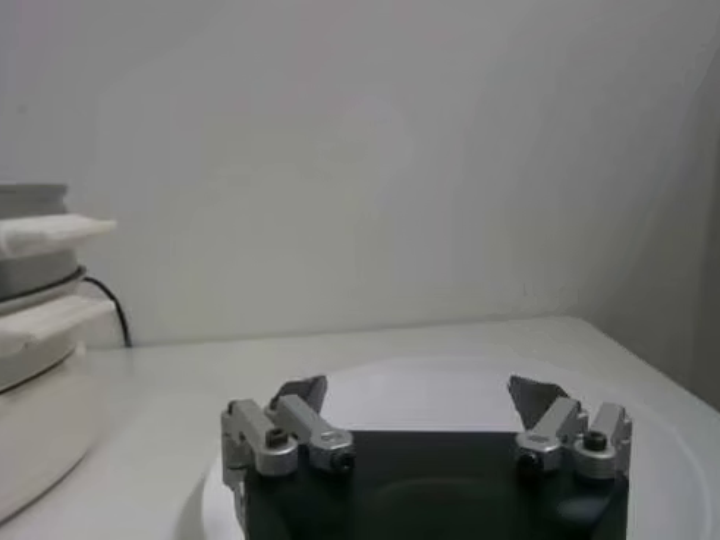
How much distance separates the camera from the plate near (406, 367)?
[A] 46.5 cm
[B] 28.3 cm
A
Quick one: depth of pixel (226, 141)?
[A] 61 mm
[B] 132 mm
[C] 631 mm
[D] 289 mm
C
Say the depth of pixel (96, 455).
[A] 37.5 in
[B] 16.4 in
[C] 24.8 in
B
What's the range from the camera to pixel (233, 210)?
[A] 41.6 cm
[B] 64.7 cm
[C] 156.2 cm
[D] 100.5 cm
B
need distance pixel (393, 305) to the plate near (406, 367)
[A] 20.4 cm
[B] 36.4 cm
A
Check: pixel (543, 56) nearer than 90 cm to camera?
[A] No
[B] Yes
B
